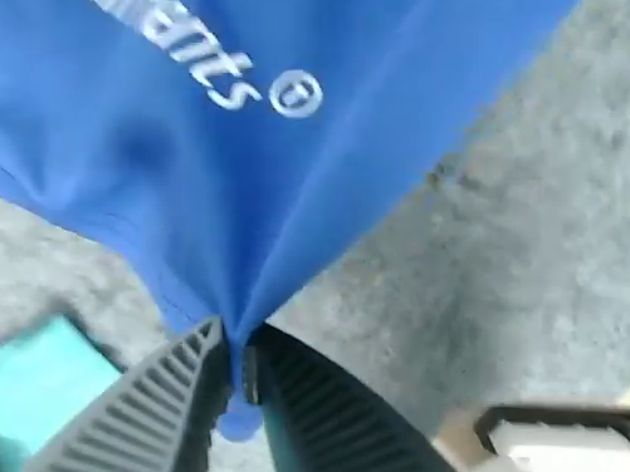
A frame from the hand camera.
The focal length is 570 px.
Please verify whether the lens is less than 6 cm from the point at 347,380. (yes/no)
no
How far from the camera would you say the point at 45,301 is?
Maybe 22.0 cm.
what is distance of the point at 560,318 to the camera
23.2 cm from the camera.
Report the point-to-point distance between the point at 45,353 and the point at 557,215.
Close to 20.3 cm.
How far does the camera sit from the point at 45,353?
Maybe 21.8 cm.
How far apart are the point at 133,345 and the point at 418,399 in real space, point to point?
roughly 11.9 cm
The point at 133,345 — depth?
Depth: 22.7 cm.
Estimate depth: the point at 557,215.
Around 21.8 cm.
